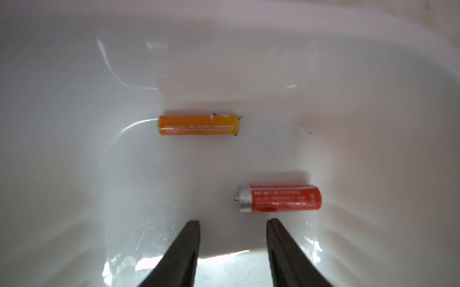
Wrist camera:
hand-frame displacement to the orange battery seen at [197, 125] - Left: 1.9 cm, up: 5.6 cm, forward: 1.9 cm.
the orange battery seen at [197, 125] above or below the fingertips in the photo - Above.
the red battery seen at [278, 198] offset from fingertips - Right: 2.7 cm, up: 1.9 cm, forward: 0.7 cm.
